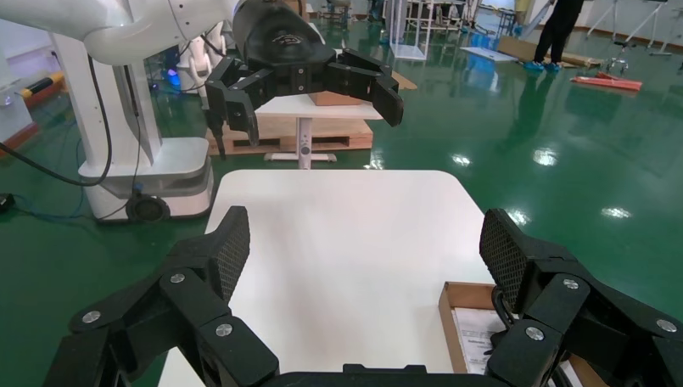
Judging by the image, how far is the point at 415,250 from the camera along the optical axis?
629 millimetres

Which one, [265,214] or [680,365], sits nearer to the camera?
[680,365]

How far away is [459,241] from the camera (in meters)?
0.647

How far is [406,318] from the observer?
51.4cm

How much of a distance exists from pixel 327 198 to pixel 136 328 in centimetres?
67.6

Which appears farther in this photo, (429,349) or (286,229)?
(286,229)

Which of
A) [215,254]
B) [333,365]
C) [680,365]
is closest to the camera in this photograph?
[680,365]

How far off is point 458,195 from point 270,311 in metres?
0.447

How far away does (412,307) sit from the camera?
529mm

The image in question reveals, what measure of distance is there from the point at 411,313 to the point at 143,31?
0.610m

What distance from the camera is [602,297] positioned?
94mm

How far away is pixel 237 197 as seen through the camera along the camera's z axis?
775 millimetres

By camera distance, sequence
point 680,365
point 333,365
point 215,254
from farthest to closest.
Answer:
point 333,365 > point 215,254 > point 680,365

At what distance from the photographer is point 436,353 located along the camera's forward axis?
0.468 meters

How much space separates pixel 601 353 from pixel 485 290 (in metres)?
0.447

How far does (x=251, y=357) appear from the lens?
7.2cm

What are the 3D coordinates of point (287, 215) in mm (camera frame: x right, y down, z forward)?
(-105, 44, 719)

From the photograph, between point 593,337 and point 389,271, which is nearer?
point 593,337

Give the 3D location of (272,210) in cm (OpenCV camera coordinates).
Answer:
(-13.6, 3.4, 73.4)

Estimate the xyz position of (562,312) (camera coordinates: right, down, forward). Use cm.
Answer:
(5.2, 2.8, 8.6)

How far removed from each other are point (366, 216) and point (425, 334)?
10.66 inches

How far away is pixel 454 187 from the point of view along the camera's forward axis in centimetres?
78.7

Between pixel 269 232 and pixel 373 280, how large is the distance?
8.58 inches
